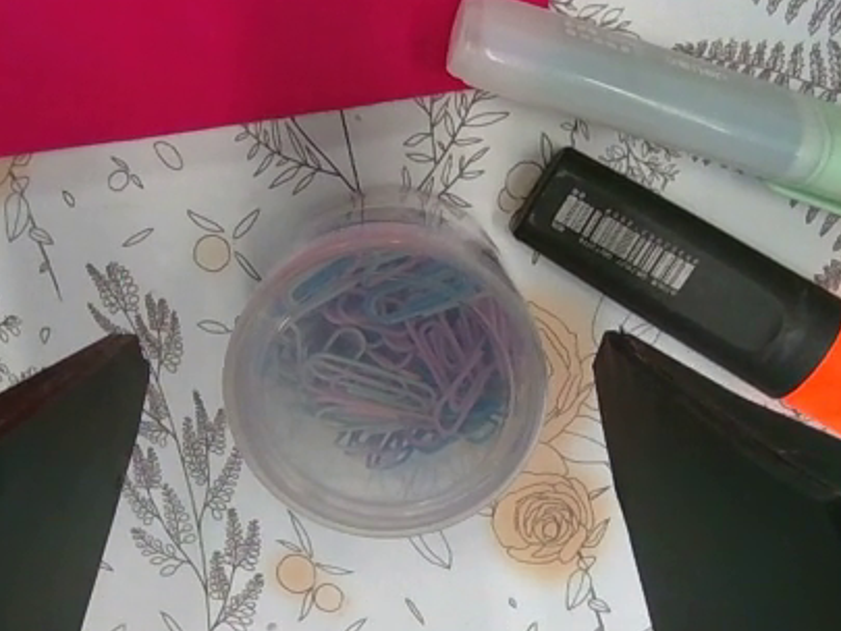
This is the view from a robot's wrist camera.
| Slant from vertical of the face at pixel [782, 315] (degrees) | 78 |
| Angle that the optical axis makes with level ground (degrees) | 73 |
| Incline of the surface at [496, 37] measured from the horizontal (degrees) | 28 |
